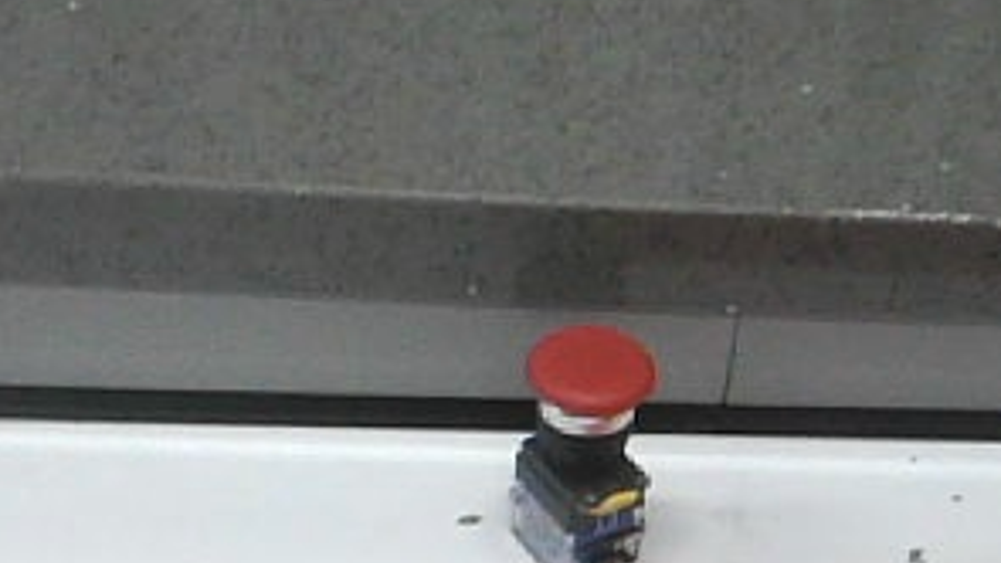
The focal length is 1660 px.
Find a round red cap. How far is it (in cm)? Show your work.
Pixel: (585, 367)
Opposite edges: (527, 371), (656, 371)
Size in pixels = 656 - 527 = 129 px
Real size ~ 3.8 cm
Distance from the camera = focal length * real size / size in pixels = 1660 * 3.8 / 129 = 48.9 cm
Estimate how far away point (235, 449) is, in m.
0.558
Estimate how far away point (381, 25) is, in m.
0.582
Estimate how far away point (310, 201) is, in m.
0.504
